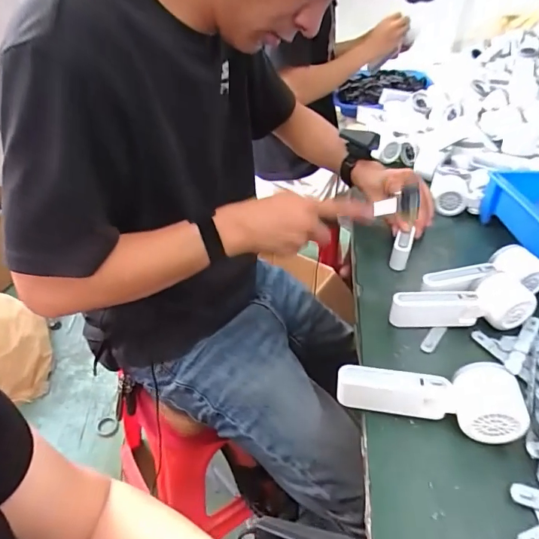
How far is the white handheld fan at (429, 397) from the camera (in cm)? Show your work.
Edges: (340, 403), (525, 403)
True size ≈ 17.9 cm
Size in the image = 525 - 340 = 185 px
Focal length ≈ 430 px
Depth = focal length · true size / size in the image = 430 · 17.9 / 185 = 41.6 cm
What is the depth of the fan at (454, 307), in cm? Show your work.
Edges: (392, 298), (537, 302)
True size ≈ 17.7 cm
Size in the image = √((537 - 392)² + (302 - 298)²) = 145 px
Depth = focal length · true size / size in the image = 430 · 17.7 / 145 = 52.5 cm
